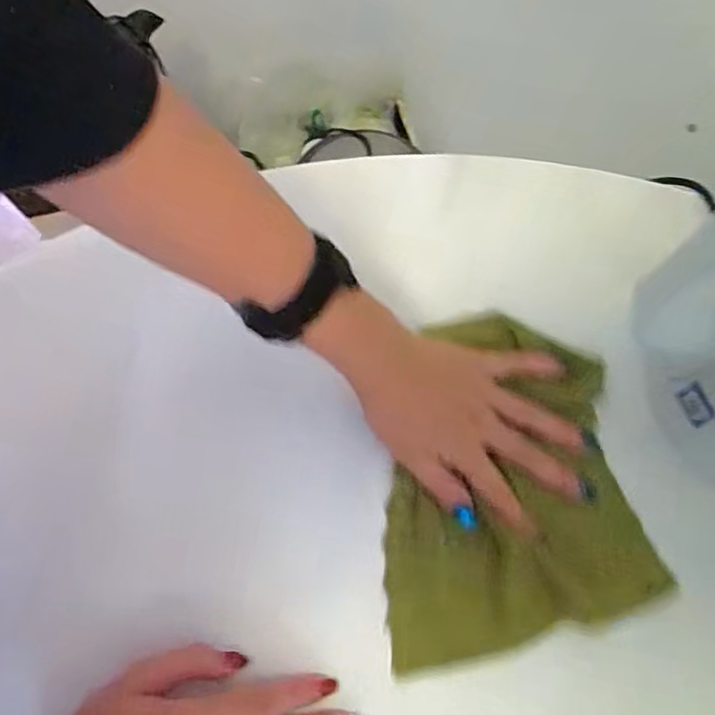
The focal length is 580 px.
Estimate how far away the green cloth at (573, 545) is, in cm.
37.7
